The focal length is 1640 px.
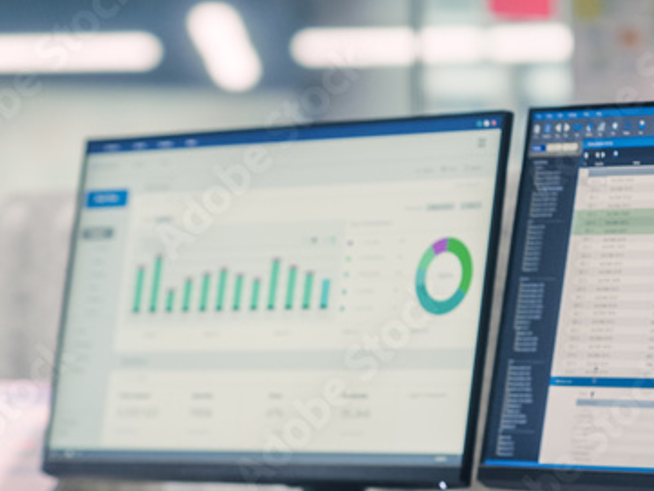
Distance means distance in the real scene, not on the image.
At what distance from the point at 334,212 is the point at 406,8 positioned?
2.52 meters

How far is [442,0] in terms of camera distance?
3927mm

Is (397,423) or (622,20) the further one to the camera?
(622,20)

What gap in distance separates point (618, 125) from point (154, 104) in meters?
2.83

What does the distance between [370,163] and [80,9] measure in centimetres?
264

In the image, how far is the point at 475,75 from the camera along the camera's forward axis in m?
3.91

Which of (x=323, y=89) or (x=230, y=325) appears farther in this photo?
(x=323, y=89)

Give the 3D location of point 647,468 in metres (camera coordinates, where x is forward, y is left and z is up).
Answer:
(1.31, -0.25, -0.17)

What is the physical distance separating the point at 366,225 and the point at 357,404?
0.16 metres

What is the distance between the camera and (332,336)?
144 centimetres

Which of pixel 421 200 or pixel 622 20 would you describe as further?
pixel 622 20

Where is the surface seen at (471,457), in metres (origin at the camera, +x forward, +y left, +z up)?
(1.38, -0.12, -0.18)

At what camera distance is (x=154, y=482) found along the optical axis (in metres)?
1.61

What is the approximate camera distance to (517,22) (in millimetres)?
3892

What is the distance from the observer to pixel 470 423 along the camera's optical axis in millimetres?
1377

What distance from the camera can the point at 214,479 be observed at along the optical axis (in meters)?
1.47

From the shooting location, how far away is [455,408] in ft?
4.55

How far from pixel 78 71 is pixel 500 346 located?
2864 mm

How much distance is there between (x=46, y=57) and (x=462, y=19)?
997mm

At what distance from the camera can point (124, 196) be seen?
158 centimetres

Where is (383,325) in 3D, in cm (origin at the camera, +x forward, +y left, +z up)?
(143, -5, -7)
